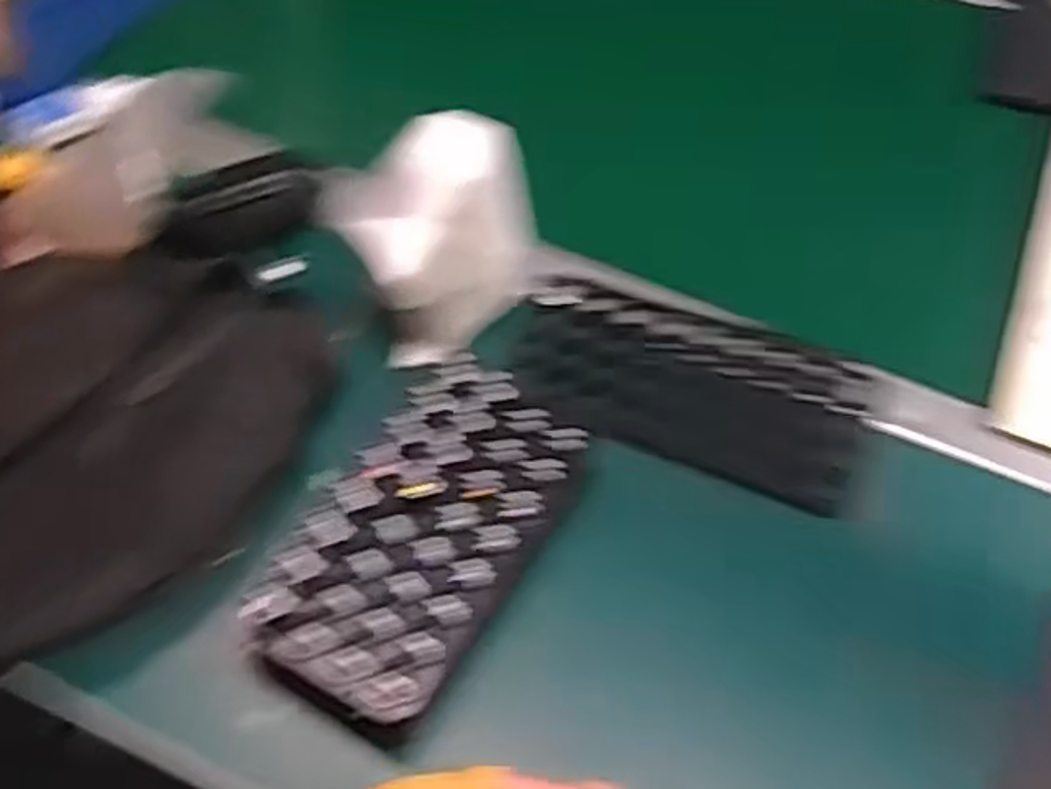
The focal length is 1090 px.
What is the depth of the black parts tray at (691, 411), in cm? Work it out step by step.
Opposite edges: (526, 323), (864, 448)
Physical span ≈ 21.6 cm
Span in the image = sqrt((864 - 526)^2 + (448 - 323)^2) = 360 px
Depth = focal length * physical span / span in the image = 1090 * 21.6 / 360 = 65.4 cm
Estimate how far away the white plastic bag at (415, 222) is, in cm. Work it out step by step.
Opposite edges: (402, 126), (496, 321)
Physical span ≈ 12.6 cm
Span in the image = sqrt((496 - 402)^2 + (321 - 126)^2) = 216 px
Depth = focal length * physical span / span in the image = 1090 * 12.6 / 216 = 63.6 cm
